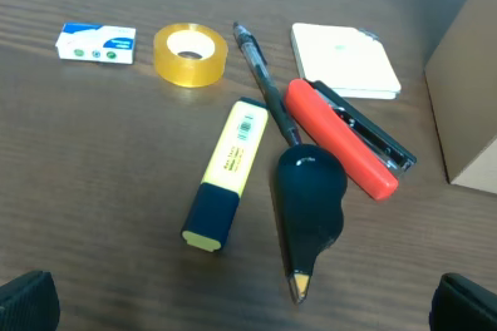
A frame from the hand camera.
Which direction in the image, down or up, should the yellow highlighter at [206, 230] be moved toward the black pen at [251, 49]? up
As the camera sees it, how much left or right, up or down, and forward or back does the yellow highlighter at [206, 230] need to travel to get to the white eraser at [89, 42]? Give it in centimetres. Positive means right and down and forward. -9.1, -12.1, 7.8
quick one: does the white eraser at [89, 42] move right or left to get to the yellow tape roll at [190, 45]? right
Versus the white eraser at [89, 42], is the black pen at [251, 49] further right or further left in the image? right
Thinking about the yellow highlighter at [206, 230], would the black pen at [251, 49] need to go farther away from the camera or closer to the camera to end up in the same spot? closer
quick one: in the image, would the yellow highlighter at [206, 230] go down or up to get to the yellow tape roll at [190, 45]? up
